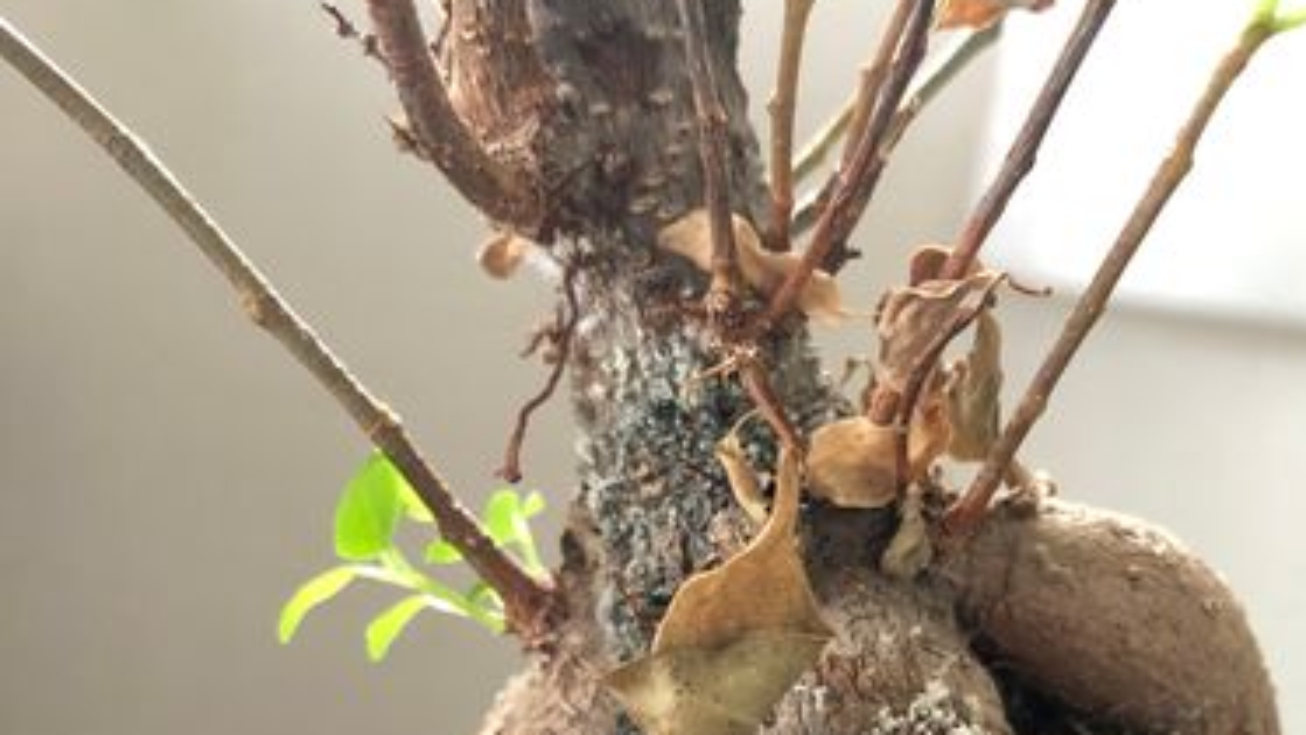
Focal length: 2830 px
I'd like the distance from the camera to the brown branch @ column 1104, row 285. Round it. 30 centimeters
